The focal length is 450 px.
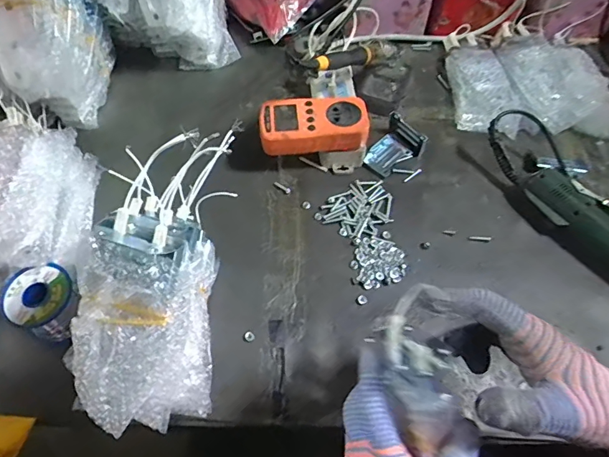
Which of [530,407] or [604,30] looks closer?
[530,407]

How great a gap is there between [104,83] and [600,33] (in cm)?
76.1

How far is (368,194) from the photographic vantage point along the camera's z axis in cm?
55.5

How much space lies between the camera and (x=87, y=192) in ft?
1.667

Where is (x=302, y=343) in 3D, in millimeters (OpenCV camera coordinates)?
(-3, 116, 460)

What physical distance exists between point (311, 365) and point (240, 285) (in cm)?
11.2

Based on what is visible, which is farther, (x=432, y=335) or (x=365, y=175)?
(x=365, y=175)

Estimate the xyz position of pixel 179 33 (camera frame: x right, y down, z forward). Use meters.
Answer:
(-0.174, -0.269, 0.589)

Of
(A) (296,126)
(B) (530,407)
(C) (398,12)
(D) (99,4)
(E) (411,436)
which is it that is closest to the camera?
(B) (530,407)

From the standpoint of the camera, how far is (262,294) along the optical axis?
0.485 m

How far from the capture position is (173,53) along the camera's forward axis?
66.1 cm

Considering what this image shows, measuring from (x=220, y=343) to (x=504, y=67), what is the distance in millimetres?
549

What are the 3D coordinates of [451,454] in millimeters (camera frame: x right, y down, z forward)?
(95, 147, 308)

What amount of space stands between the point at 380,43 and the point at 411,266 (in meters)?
0.294

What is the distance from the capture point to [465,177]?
571 mm

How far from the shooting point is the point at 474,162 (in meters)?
0.589

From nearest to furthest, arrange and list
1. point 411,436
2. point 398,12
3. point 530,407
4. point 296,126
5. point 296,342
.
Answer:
point 530,407
point 411,436
point 296,342
point 296,126
point 398,12

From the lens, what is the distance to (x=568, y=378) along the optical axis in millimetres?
301

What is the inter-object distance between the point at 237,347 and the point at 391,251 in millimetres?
199

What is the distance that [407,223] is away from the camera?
1.754ft

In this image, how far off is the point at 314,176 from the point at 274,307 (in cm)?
17.9

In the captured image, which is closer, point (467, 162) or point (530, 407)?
point (530, 407)

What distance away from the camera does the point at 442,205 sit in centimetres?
54.8
